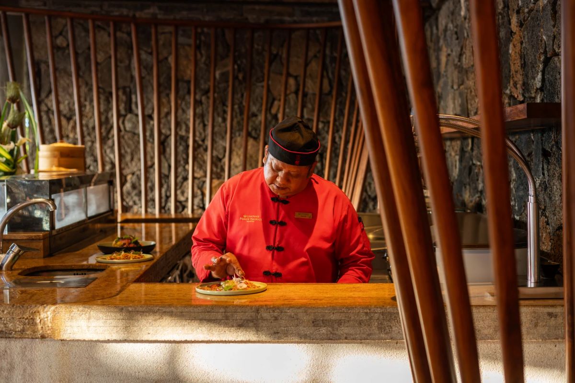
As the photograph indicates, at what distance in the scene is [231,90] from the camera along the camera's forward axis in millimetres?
4789

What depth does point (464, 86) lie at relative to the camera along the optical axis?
4.17m

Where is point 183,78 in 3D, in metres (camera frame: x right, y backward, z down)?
(-1.03, -5.82, -1.11)

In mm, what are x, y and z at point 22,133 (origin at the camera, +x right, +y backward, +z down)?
(-1983, -4414, -432)

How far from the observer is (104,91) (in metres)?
5.82

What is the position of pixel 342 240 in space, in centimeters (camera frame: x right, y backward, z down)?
(25, -271, 22)

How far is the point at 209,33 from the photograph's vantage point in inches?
226

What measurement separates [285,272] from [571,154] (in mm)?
2241

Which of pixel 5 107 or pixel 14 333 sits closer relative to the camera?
pixel 14 333

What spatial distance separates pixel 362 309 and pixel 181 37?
14.7 feet

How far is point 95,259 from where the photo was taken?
2.87m

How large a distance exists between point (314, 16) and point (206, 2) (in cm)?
105

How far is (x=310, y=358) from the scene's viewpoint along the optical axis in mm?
1923

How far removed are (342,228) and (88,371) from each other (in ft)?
4.12

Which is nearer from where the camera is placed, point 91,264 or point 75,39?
point 91,264

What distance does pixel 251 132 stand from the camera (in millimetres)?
5867

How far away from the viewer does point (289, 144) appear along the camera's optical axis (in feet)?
8.11

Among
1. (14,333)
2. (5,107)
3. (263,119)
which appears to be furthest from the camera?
(263,119)

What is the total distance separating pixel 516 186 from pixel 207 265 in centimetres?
173

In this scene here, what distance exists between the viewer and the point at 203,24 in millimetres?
4418

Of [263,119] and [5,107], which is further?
[263,119]

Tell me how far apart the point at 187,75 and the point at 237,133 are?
2.46 feet

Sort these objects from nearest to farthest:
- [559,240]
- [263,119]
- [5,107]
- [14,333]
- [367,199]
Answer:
[14,333]
[559,240]
[5,107]
[263,119]
[367,199]
